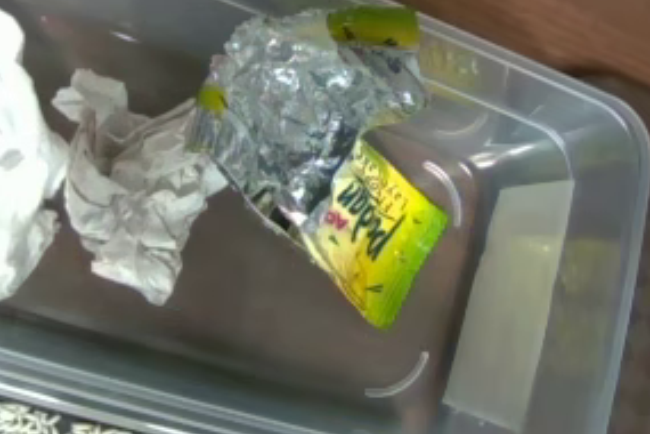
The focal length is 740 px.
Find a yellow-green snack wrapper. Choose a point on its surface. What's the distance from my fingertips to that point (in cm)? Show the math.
Where the fingertips would meet: pixel (326, 396), depth ≈ 9.5 cm
Yellow-green snack wrapper: pixel (370, 231), depth ≈ 29.5 cm
Ahead = object depth - fingertip depth = 29.5 - 9.5 = 20.0 cm
Right of the fingertips ≈ 1.5 cm
Down from the fingertips ≈ 0.5 cm
Total distance = √(ahead² + right² + down²) = √(20.0² + 1.5² + 0.5²) = 20.1 cm
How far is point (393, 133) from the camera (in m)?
0.315
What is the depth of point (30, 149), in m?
0.249
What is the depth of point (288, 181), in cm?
24.7
